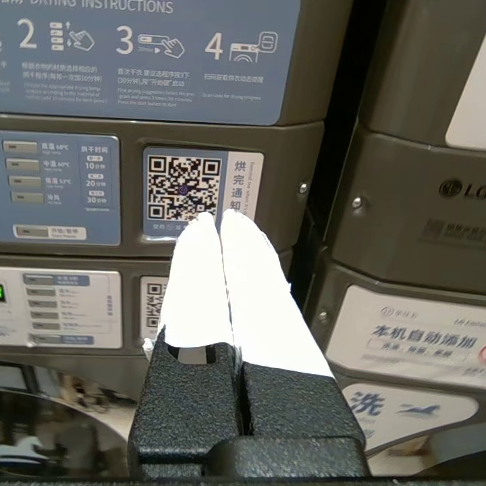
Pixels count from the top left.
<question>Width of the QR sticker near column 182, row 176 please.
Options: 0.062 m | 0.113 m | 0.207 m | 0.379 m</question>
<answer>0.062 m</answer>
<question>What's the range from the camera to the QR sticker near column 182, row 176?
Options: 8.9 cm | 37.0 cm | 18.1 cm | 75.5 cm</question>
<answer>37.0 cm</answer>
